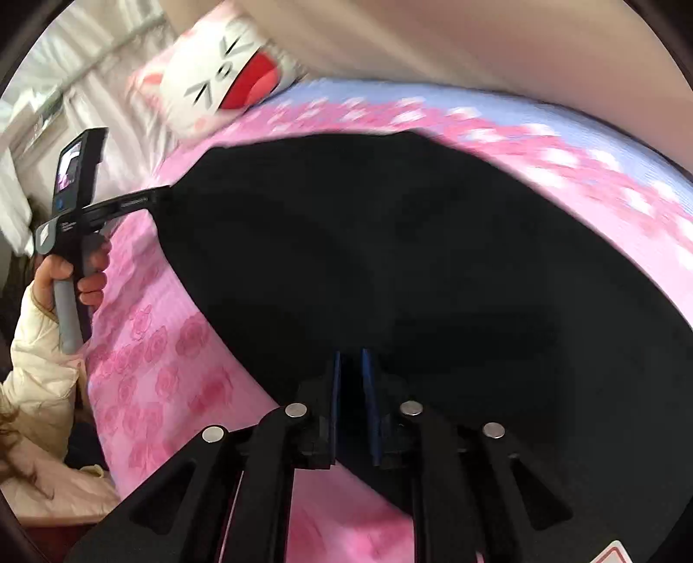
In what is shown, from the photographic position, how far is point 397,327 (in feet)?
0.41

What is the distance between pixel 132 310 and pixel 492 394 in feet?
0.88

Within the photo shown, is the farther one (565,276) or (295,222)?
(295,222)

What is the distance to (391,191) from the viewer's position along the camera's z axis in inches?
6.77

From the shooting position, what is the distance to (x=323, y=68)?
1.289 feet

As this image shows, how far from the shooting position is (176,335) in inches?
5.94

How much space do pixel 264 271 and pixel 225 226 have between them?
0.247 feet

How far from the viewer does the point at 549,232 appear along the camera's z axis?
126 mm

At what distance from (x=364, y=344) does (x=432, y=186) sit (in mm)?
115

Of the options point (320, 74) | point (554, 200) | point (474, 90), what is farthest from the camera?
point (320, 74)

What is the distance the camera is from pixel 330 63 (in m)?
0.37

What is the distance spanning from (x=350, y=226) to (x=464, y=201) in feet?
0.24

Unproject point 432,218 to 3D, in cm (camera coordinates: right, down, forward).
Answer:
(5.0, -4.3, 15.2)

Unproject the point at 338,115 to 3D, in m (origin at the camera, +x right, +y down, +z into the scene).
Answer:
(-0.012, -0.212, 0.278)

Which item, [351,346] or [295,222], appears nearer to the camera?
[351,346]

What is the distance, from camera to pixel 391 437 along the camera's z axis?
0.07 m

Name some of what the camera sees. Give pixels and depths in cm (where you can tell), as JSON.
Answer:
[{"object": "black pants", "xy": [412, 243], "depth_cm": 14.6}, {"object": "pink rose-print bedsheet", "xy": [165, 355], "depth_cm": 14.4}, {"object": "cat-face pillow", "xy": [225, 82], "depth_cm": 41.7}, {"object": "cream sleeve", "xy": [39, 368]}]

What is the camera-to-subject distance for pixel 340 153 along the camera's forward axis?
21.6 centimetres
